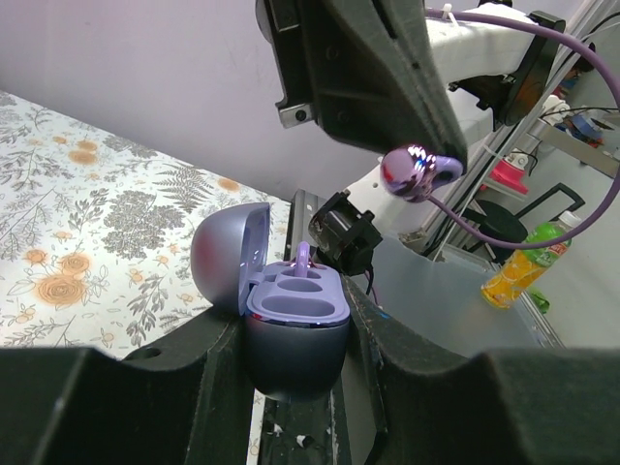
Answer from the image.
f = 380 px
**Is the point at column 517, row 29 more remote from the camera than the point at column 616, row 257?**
No.

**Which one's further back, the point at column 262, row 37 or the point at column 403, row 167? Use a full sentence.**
Measured from the camera, the farther of the point at column 262, row 37 and the point at column 403, row 167 is the point at column 262, row 37.

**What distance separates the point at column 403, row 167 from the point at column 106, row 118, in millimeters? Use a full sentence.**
A string stretched from the point at column 403, row 167 to the point at column 106, row 118 would measure 735 millimetres.

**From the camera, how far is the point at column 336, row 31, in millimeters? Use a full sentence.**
The point at column 336, row 31 lies at roughly 166 millimetres from the camera.

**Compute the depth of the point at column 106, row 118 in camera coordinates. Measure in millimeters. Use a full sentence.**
The image puts the point at column 106, row 118 at a depth of 709 millimetres.

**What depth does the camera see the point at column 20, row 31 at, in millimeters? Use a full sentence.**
From where the picture was taken, the point at column 20, row 31 is about 634 millimetres away.

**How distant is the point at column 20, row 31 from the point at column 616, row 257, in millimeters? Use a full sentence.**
Taking depth into account, the point at column 616, row 257 and the point at column 20, row 31 are 2671 millimetres apart.

